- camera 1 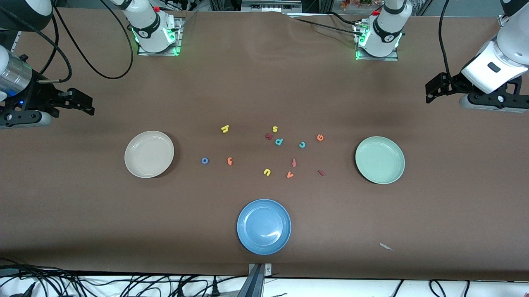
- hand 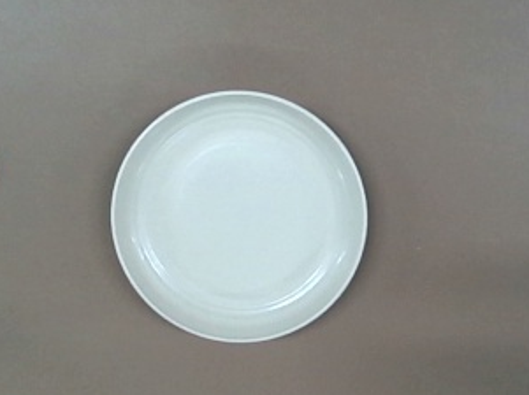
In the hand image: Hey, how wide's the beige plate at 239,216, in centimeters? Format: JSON {"value_cm": 19.9}
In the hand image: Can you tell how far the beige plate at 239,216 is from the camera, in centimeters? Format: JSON {"value_cm": 54.7}
